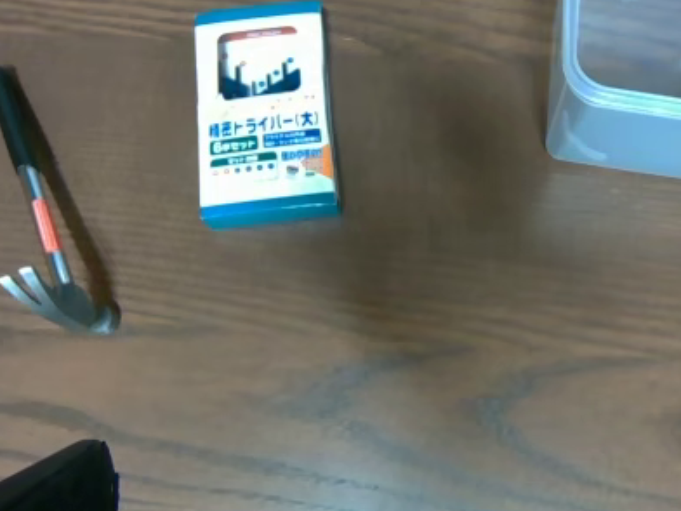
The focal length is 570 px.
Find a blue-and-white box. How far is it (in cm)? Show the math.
Pixel: (264, 101)
Edges: (199, 120), (329, 108)
Apparent size = √((329 − 199)² + (120 − 108)²) = 131 px
Physical size ≈ 7.6 cm
Depth = focal length × physical size ÷ apparent size = 570 × 7.6 ÷ 131 = 33.1 cm
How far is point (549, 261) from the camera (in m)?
0.328
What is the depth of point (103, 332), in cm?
31.6
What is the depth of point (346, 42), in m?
0.361
